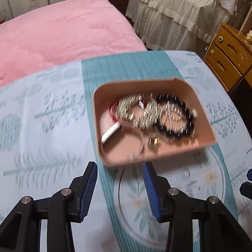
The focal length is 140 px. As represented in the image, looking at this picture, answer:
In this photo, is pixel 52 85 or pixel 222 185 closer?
pixel 222 185

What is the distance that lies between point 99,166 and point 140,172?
0.06 metres

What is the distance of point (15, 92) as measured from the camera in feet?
0.82

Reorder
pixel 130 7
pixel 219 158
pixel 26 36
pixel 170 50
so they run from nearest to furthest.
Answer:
pixel 219 158, pixel 26 36, pixel 170 50, pixel 130 7

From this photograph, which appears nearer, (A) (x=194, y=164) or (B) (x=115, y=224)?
(B) (x=115, y=224)

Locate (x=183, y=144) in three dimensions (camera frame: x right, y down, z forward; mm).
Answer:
(100, 32, 229)

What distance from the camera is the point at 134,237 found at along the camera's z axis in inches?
6.17

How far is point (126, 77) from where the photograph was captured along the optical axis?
0.29 meters

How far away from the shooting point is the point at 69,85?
0.872ft

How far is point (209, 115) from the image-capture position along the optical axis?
0.875ft

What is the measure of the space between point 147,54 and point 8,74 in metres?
0.61

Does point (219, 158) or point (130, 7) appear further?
point (130, 7)

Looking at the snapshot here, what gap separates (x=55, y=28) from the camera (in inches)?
25.04

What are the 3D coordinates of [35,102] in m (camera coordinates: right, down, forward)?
(-0.185, -0.049, 0.242)

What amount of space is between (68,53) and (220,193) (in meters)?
0.68

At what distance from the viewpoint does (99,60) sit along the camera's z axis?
30.8cm

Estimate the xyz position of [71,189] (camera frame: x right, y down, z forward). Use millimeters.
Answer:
(-35, 41, 80)

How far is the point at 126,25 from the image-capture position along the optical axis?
0.67 meters

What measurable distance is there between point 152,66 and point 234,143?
0.871ft

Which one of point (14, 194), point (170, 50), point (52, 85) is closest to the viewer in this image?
point (14, 194)

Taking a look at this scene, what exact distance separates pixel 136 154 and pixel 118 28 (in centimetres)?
70.3

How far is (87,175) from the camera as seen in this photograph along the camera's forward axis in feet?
0.32

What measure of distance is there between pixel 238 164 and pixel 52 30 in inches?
41.06
